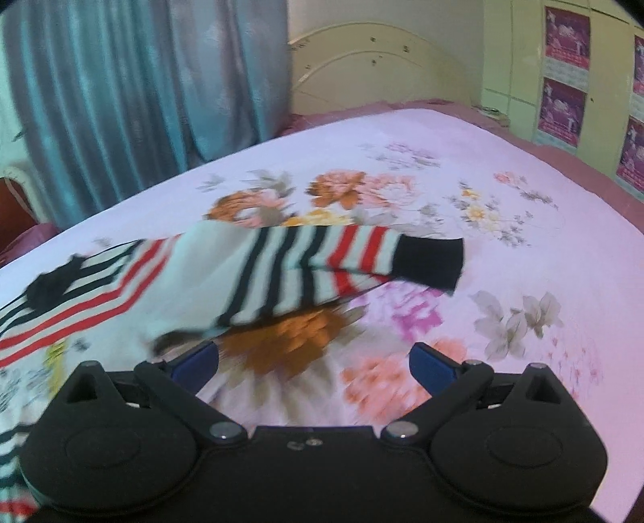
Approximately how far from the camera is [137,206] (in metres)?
0.492

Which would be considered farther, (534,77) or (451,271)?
(534,77)

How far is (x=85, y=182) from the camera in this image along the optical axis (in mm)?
1199

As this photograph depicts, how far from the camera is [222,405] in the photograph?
22.1 centimetres

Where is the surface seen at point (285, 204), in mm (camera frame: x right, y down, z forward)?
(-42, -98, 424)

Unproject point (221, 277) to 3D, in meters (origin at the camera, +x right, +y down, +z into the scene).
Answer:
(-0.105, 0.004, 0.327)

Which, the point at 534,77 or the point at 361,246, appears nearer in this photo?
the point at 361,246

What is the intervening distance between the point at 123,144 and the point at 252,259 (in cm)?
138.9

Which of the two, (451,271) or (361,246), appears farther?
(361,246)

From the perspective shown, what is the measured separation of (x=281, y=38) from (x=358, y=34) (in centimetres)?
55.2

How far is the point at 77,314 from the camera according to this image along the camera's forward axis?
0.303 metres

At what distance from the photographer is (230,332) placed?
0.276 m

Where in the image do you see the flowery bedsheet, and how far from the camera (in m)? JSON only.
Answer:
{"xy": [443, 193], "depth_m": 0.401}

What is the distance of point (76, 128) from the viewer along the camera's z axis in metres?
1.000

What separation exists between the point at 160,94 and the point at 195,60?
0.234m

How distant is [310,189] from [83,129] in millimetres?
1416

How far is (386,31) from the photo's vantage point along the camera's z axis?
137.9 centimetres

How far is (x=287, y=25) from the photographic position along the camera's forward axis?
3.582 ft
